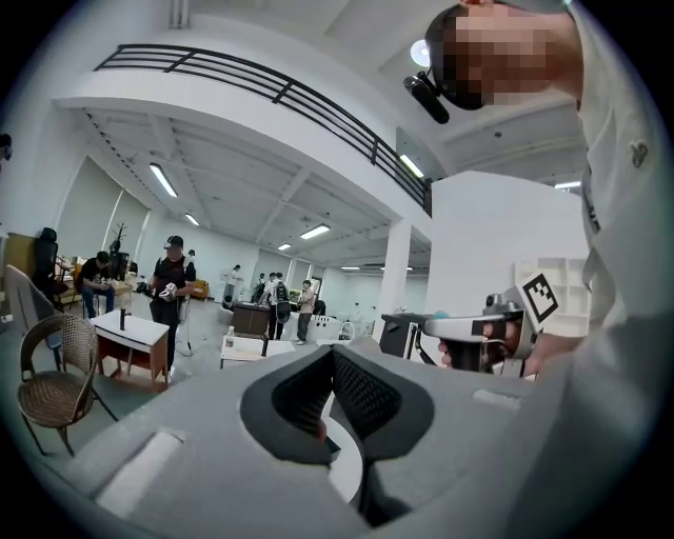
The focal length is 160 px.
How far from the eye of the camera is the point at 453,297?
2.30m

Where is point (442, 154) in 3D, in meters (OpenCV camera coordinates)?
(3.127, -3.205, 3.447)

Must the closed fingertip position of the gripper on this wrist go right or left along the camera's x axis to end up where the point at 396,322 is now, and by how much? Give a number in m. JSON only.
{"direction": "right", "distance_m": 0.599}

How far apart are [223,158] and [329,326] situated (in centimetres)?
453.1

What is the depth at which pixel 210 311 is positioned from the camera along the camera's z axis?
13.493 feet

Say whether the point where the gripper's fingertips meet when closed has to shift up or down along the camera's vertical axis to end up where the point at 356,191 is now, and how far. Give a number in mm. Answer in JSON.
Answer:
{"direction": "up", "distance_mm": 984}

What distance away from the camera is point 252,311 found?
10.419 ft

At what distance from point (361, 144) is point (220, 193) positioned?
2.94m

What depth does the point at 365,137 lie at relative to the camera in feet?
6.83

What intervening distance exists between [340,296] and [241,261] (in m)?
3.81

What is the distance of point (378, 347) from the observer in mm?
1380

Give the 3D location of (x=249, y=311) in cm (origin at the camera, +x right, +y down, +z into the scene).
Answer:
(-180.6, 96.5, 314.4)

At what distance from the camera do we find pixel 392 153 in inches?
96.12

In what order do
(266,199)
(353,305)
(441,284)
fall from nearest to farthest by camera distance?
(441,284) → (266,199) → (353,305)

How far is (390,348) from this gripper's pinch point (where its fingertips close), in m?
1.57

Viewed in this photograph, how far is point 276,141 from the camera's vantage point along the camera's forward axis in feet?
4.09

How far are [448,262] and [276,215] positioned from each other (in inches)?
136.21

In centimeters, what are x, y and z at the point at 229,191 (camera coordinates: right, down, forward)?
(-208.4, -151.8, 269.8)

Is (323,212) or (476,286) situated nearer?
(476,286)

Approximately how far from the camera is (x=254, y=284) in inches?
207.06

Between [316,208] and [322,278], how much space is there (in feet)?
10.07

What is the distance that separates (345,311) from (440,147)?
6242mm

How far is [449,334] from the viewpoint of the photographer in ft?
0.55

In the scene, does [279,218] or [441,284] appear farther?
[279,218]

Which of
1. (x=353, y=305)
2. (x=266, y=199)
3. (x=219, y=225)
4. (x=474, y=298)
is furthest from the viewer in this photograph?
(x=353, y=305)

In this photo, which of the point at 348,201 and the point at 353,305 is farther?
the point at 353,305

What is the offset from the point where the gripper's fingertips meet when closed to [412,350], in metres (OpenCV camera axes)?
(0.697, 0.692, 1.128)
